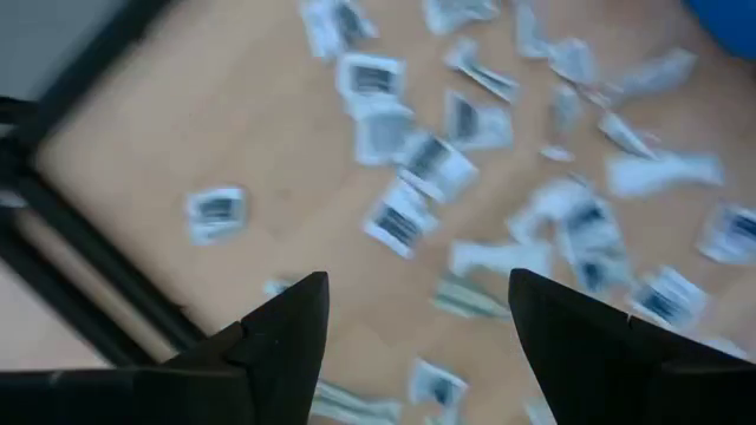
how much distance between gripper fingers and the packets at x=406, y=177
224 mm
